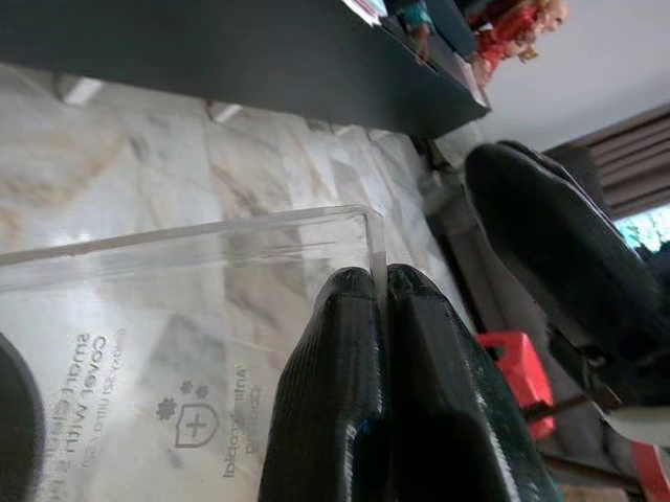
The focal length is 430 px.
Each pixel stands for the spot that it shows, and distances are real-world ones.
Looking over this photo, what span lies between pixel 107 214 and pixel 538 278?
34.22 inches

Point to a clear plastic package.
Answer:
(190, 315)

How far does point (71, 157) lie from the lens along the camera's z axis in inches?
32.10

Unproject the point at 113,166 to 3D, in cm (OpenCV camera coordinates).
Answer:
(-46.6, -17.5, 87.1)

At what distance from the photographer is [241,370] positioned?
5.37 inches

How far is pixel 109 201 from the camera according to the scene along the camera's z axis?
840mm

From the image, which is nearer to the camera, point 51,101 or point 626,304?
point 626,304

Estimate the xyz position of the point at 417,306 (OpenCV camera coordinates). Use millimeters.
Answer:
(13, 10, 72)

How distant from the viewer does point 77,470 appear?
116mm

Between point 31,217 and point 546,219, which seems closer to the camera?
point 546,219

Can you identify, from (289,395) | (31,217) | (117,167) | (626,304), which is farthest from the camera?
(117,167)

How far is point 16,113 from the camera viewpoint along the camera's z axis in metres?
0.774

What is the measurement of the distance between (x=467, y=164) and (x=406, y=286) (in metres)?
0.066

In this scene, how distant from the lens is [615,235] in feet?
0.416

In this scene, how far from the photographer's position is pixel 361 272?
8.8 cm

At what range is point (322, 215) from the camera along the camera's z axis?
0.117 metres

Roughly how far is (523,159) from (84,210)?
86.6 cm

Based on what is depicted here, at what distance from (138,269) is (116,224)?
779 millimetres
